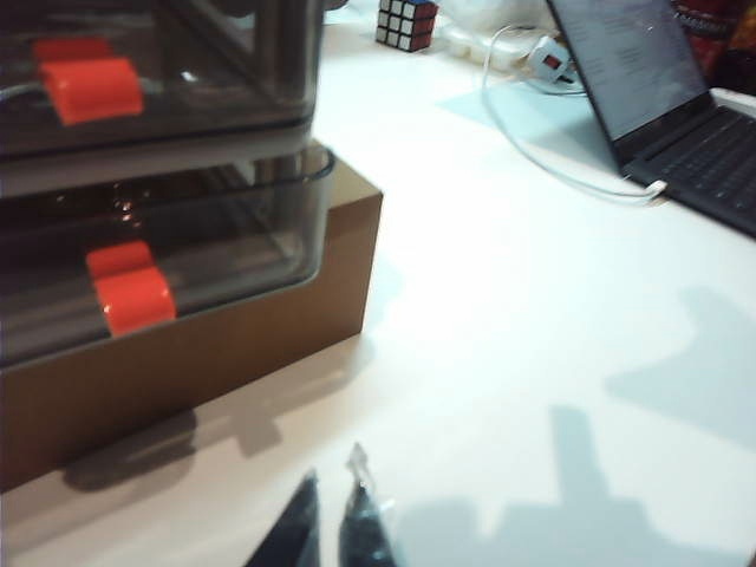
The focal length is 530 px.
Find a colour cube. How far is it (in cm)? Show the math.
Position in the image: (405, 20)
Endpoints: (378, 21), (432, 27)
Size in pixels = sqrt((432 - 378)^2 + (27 - 21)^2) = 54 px
Physical size ≈ 7.8 cm
Distance = focal length * physical size / size in pixels = 530 * 7.8 / 54 = 76.6 cm
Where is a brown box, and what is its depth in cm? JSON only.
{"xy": [69, 404], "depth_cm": 21.1}
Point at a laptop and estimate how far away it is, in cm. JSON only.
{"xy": [667, 132], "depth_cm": 60.3}
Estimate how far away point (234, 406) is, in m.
0.261
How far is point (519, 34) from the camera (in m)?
0.736
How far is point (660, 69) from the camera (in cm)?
64.1
